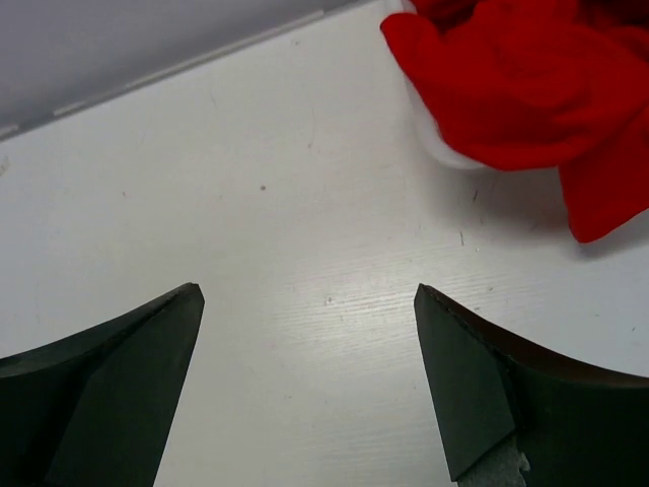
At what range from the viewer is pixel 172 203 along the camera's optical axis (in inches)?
19.76

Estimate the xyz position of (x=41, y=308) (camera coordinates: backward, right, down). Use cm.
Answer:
(-51.9, -37.5, 7.8)

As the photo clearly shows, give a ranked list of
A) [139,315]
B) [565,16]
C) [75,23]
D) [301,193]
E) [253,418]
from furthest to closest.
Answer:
[75,23], [301,193], [253,418], [565,16], [139,315]

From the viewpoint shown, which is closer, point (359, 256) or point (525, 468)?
point (525, 468)

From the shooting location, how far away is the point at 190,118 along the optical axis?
535 mm

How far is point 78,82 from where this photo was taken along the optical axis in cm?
60.0

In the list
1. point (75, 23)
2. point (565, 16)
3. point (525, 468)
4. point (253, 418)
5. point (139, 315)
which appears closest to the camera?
point (525, 468)

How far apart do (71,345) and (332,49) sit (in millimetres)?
496

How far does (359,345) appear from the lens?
0.38 meters

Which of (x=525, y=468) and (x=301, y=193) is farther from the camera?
(x=301, y=193)

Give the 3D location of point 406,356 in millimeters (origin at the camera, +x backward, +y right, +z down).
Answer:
(-368, 75, 99)

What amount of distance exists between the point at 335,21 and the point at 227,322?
39.8cm

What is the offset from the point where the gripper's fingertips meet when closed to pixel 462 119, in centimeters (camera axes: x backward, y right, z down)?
(-12.2, 10.1, -10.6)

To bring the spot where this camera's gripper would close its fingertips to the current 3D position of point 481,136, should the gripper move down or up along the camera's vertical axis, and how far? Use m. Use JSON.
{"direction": "up", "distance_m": 0.094}

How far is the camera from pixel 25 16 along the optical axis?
0.49 meters

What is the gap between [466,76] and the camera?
27.1 centimetres

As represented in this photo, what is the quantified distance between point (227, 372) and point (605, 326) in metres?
0.35

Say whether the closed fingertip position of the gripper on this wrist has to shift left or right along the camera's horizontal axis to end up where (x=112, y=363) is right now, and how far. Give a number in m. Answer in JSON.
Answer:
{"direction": "left", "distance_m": 0.040}

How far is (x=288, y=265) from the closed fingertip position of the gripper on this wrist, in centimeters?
28.2

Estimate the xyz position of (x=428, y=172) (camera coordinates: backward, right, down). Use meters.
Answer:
(-0.412, 0.108, -0.079)

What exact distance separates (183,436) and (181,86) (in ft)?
1.49

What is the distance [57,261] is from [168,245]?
18.1 centimetres

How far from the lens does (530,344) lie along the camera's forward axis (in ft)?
0.29

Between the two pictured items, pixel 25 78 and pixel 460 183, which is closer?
pixel 460 183

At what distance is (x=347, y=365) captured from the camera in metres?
0.38

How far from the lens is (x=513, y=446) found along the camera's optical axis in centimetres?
7.5
